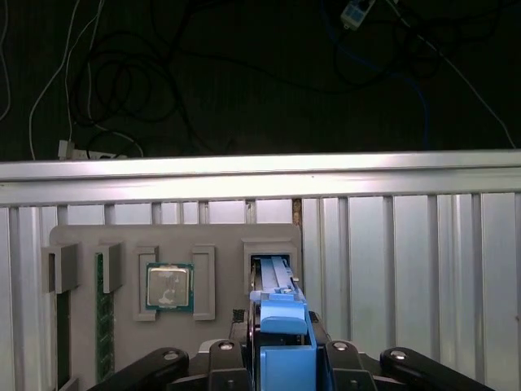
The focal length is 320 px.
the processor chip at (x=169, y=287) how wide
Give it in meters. 0.036 meters, roughly.
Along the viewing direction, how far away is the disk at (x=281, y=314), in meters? About 0.127 meters from the camera.
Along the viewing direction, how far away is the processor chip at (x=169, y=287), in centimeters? Roughly 25.4 centimeters.
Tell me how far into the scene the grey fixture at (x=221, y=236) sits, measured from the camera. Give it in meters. The grey fixture at (x=221, y=236) sits about 0.268 meters away.
